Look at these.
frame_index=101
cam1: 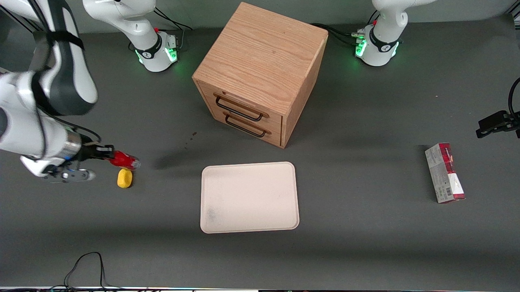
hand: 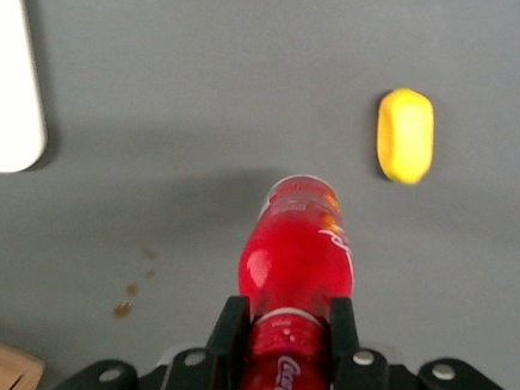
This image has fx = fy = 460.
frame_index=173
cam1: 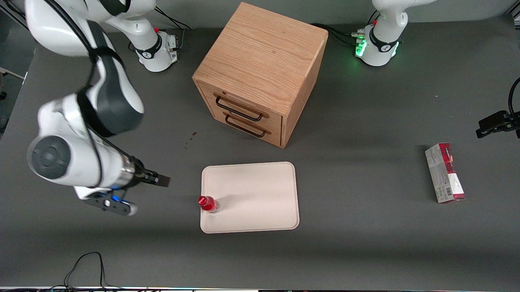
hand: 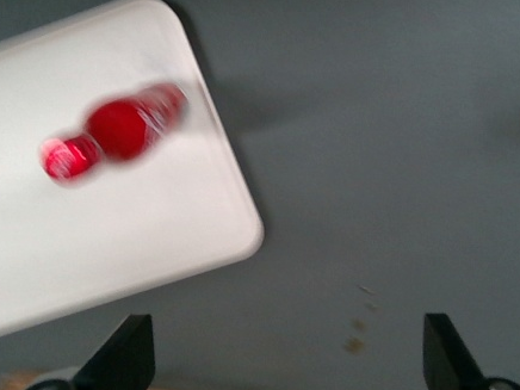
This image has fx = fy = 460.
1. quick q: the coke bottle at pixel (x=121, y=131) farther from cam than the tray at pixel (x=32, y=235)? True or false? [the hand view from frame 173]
False.
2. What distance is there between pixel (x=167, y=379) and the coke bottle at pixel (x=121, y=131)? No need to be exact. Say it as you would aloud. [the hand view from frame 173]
Thirty-five centimetres.
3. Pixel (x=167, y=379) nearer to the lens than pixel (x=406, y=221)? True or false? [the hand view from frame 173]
False.
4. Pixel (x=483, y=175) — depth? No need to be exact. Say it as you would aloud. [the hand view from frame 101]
Forty-one centimetres.
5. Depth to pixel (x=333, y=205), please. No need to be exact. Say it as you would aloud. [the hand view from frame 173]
Forty-seven centimetres.
